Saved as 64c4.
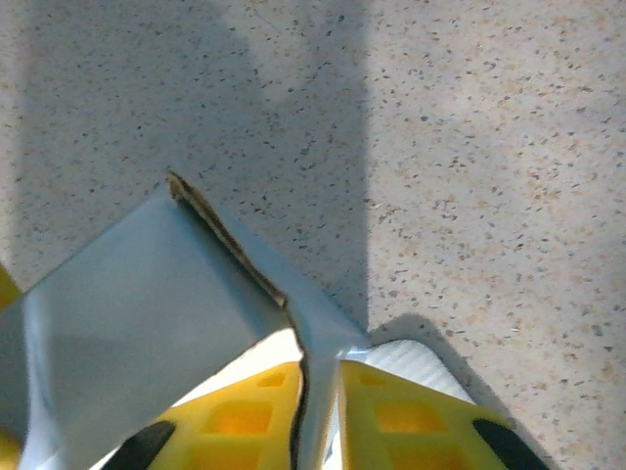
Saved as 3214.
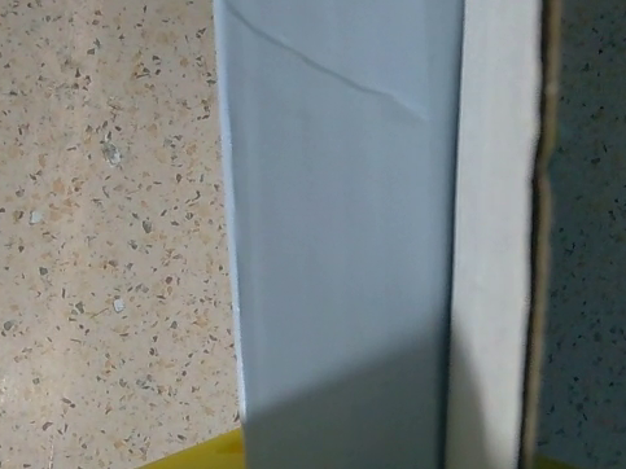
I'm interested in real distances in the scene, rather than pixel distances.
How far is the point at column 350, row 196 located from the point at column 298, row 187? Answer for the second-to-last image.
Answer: 1.1 inches
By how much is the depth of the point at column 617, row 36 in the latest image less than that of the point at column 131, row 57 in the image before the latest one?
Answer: 2.0 inches
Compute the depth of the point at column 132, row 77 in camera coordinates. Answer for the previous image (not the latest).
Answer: 9.3 inches
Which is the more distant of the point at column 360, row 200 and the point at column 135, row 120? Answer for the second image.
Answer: The point at column 135, row 120
